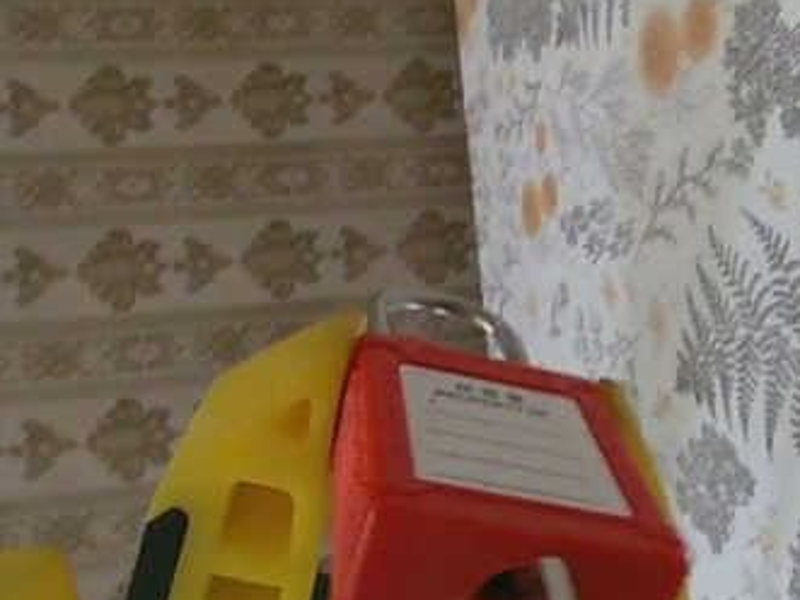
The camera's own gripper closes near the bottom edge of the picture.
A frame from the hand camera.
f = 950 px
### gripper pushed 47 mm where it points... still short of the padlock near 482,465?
No.

